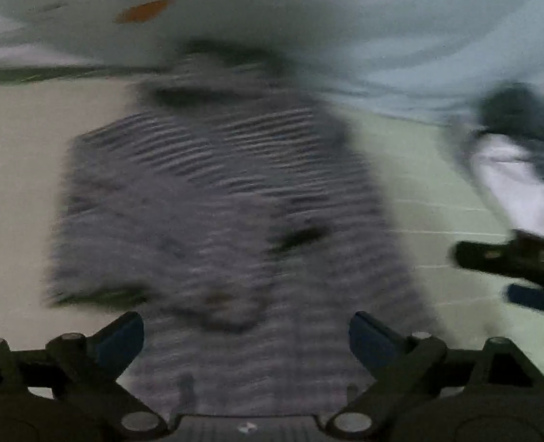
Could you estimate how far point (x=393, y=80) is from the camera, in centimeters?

52.1 centimeters

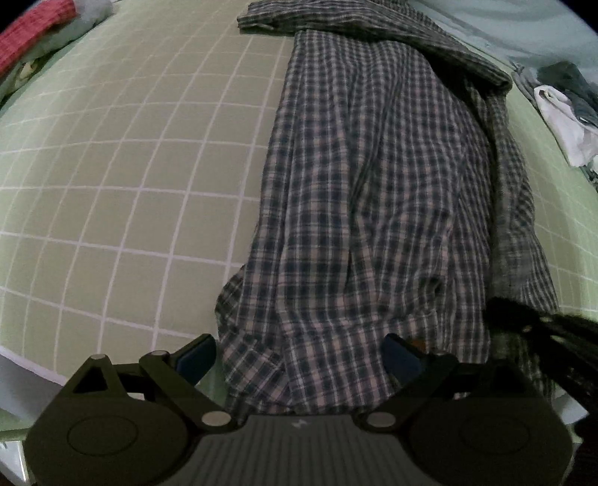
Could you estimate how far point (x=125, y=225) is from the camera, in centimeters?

16.2 centimeters

